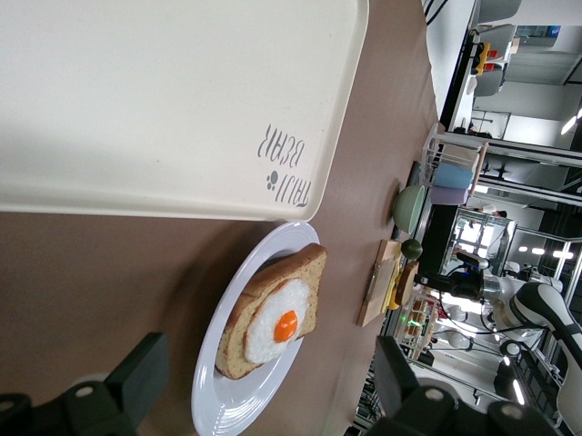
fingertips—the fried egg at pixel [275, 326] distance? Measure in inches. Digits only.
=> 7
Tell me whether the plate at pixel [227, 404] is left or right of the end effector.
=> left
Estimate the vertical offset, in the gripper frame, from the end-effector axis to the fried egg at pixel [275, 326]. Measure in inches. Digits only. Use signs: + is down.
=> 2
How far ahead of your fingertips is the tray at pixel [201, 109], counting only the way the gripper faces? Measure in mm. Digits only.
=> 78
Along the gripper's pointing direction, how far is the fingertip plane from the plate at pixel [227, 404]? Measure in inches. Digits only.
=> 6
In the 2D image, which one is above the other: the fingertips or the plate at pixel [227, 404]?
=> the fingertips
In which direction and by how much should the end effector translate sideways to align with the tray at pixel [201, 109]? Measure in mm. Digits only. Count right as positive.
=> -51
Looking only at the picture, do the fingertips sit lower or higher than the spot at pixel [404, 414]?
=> higher
